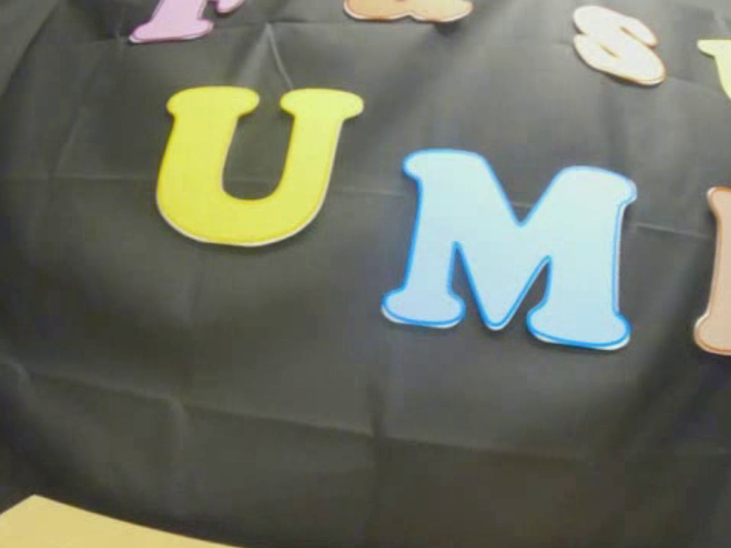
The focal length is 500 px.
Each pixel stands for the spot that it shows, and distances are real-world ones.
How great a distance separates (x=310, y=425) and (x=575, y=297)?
1.572 feet

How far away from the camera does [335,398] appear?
0.72 metres

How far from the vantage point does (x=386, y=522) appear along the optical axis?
67.5 cm

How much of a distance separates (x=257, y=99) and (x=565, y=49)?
630 millimetres

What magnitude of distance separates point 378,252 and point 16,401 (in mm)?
736

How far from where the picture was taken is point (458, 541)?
0.66 m

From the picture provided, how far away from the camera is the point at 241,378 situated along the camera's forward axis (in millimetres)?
734

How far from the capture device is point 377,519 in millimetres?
677

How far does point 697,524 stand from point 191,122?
1274 millimetres

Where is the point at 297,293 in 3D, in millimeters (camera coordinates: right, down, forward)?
(-108, 34, 770)

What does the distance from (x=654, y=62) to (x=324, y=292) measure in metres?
0.92

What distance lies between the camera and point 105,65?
2.882ft

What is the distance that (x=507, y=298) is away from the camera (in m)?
0.75

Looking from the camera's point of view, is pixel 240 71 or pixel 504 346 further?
pixel 240 71

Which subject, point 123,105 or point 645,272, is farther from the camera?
point 123,105

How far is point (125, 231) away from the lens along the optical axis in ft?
2.61

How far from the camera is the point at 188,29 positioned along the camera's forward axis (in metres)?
0.91

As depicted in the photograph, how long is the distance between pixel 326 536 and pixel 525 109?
919 mm

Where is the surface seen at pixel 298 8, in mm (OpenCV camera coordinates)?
(-142, -655, 905)

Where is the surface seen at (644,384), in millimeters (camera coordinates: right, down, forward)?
(456, 186, 690)

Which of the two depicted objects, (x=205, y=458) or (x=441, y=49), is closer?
(x=205, y=458)
